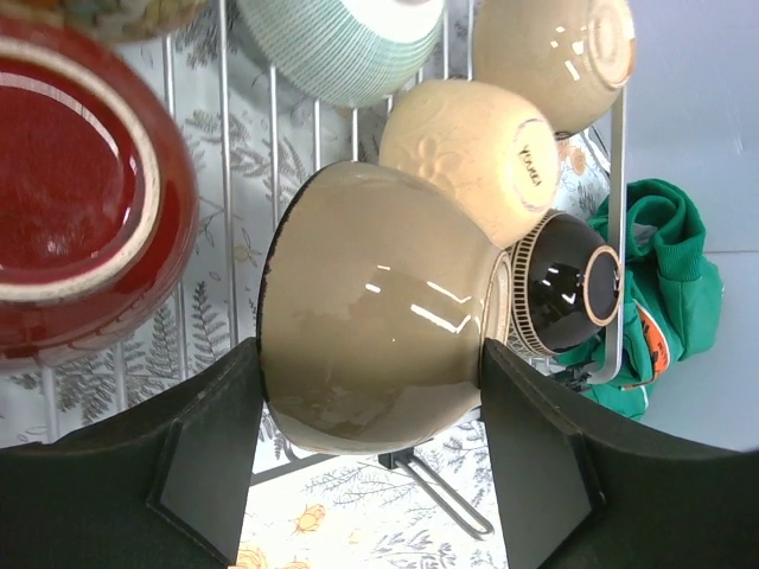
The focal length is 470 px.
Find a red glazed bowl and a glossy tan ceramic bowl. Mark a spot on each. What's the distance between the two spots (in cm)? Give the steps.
Red glazed bowl: at (99, 190), depth ≈ 11.7 cm
Glossy tan ceramic bowl: at (470, 136), depth ≈ 22.8 cm
Difference in the image plane ≈ 12.6 cm
Depth difference = 22.8 - 11.7 = 11.1 cm
Total distance = √(difference in the image plane² + depth difference²) = √(12.6² + 11.1²) = 16.8 cm
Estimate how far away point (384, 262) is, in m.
0.133
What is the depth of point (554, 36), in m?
0.274
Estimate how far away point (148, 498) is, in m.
0.068
